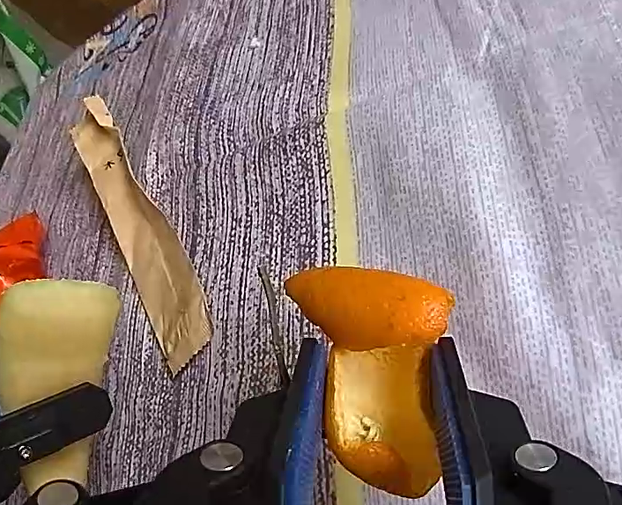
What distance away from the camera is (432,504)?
0.153 meters

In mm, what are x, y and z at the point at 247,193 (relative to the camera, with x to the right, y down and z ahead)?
(-31, -28, 257)

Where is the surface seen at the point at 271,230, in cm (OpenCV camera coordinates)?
(-1.7, -1.0, 24.0)

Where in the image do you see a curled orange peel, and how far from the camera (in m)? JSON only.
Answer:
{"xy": [381, 359], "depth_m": 0.115}

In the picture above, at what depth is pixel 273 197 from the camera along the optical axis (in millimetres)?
247

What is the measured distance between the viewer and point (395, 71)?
236 millimetres

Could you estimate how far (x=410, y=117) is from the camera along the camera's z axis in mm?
218

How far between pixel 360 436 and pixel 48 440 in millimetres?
113

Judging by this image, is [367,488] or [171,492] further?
[367,488]

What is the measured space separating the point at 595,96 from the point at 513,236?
64 mm

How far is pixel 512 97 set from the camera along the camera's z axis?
196 millimetres

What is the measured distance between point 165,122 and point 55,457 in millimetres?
207

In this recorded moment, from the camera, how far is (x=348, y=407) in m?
0.111

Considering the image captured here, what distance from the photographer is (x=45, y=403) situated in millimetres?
162

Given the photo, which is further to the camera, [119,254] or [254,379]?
[119,254]

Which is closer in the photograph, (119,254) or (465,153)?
(465,153)

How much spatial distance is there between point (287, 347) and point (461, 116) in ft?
0.376

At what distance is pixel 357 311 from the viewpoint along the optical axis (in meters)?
0.120
